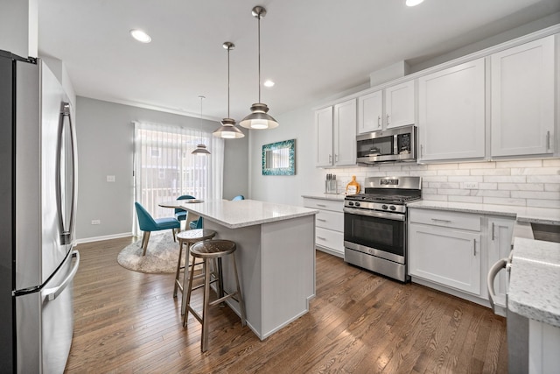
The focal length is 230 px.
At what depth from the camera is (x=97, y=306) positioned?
2164mm

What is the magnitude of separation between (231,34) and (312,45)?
0.92 m

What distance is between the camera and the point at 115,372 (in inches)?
56.6

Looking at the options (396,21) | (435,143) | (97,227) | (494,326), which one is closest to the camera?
(494,326)

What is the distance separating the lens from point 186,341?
1718mm

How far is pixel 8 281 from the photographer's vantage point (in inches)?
40.5

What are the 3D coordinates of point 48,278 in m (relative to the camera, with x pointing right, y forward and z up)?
(-1.18, 1.16, -0.47)

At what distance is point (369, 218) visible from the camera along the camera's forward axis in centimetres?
288

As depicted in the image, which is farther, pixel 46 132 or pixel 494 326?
pixel 494 326

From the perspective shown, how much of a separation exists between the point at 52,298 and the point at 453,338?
2584mm

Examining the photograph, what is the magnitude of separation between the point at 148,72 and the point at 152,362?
349cm

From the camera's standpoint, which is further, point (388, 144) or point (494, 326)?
point (388, 144)

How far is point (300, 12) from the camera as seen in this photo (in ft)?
6.91

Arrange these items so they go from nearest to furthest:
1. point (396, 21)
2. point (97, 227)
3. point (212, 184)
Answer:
point (396, 21)
point (97, 227)
point (212, 184)

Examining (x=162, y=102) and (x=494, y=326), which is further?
(x=162, y=102)

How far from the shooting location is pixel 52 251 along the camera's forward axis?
3.90 ft

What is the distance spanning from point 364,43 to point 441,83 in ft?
3.17

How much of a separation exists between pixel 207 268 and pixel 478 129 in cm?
287

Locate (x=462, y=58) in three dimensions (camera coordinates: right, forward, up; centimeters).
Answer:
(191, 240, 135)

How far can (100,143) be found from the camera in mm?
4371

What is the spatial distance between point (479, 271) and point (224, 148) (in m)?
5.31

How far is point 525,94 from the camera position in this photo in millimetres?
2064

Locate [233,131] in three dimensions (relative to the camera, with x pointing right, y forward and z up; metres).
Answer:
(-0.52, 2.56, 0.62)
